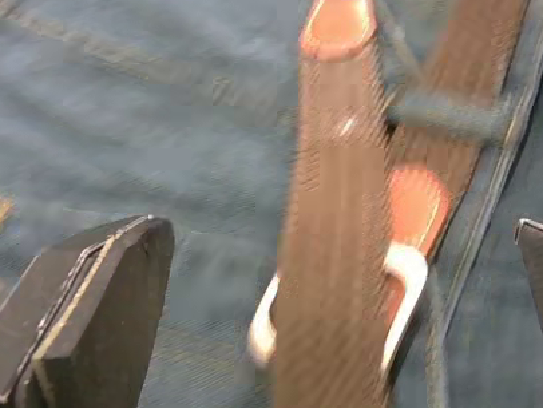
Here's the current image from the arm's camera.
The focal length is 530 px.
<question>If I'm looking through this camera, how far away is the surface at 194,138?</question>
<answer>20.9 cm.</answer>
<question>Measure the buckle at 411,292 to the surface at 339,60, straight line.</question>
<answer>10.5 cm.</answer>
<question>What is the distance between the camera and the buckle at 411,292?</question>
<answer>15.4 cm.</answer>
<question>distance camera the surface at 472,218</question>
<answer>16.9 cm.</answer>
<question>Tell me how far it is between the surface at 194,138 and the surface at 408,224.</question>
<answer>9.0 cm.</answer>
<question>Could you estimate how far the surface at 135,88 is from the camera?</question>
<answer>22.5 cm.</answer>
